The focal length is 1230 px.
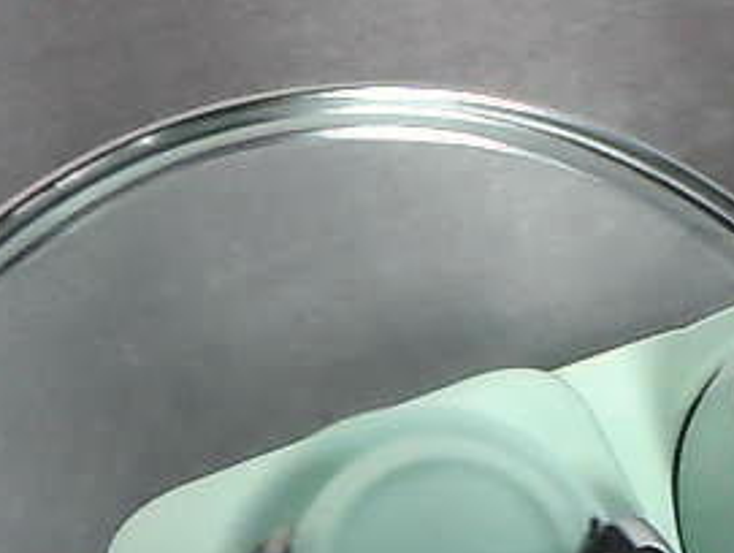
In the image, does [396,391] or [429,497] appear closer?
[429,497]

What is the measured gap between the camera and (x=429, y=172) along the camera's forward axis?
20.98 inches

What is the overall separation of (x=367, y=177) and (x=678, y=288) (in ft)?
0.464

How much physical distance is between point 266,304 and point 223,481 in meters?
0.127

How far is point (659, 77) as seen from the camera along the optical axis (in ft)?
1.836

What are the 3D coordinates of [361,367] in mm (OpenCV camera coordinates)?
(-2, 37, 495)

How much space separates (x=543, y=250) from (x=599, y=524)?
40.7 centimetres

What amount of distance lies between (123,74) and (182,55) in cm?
2.7

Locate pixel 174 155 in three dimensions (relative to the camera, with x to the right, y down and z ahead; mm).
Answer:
(-26, -16, 167)

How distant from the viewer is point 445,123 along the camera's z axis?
0.561ft

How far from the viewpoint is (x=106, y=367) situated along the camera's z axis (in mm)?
492

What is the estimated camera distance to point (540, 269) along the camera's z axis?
20.33 inches

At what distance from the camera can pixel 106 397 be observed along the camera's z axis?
0.487 m

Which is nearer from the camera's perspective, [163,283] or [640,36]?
[163,283]

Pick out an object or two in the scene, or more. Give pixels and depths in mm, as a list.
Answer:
- lid [234,310]: 504 mm

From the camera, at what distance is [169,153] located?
16.7 cm

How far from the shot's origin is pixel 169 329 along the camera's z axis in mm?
500
